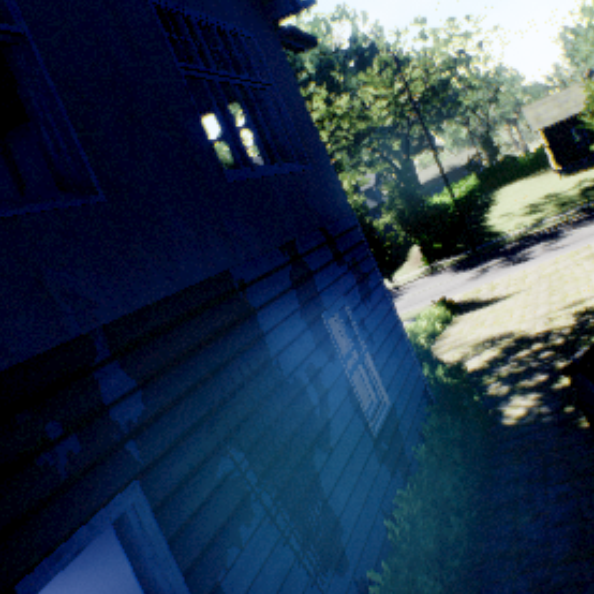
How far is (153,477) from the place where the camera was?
4530 mm

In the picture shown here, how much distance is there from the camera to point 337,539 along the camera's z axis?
6.43 m

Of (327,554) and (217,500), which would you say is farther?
(327,554)

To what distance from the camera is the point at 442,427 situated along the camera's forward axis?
1007 cm

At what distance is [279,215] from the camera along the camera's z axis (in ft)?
26.2

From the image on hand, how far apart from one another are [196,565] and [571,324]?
11433mm

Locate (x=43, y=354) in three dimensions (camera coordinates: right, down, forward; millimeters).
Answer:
(-1397, 309, 4081)

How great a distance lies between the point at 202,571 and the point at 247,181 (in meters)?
4.17

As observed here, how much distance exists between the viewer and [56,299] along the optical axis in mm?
4321

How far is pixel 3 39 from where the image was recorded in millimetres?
4782

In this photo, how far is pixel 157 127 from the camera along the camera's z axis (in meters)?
6.16

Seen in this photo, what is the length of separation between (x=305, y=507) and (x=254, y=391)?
3.59ft

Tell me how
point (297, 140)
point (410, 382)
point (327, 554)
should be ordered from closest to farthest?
point (327, 554) < point (297, 140) < point (410, 382)

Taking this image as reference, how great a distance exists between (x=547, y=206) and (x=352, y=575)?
128 ft

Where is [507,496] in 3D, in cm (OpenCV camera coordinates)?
(266, 248, 853)

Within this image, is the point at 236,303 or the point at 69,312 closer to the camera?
the point at 69,312

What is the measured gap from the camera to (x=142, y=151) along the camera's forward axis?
5793mm

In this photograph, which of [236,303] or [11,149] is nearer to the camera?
[236,303]

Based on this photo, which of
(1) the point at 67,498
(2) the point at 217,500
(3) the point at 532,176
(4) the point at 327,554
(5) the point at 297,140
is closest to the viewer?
(1) the point at 67,498

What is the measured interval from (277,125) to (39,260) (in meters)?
5.94

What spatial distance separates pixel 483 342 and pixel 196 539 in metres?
12.3

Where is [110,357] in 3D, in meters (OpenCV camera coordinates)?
(-1.16, 0.36, 4.57)

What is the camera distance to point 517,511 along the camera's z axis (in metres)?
8.08
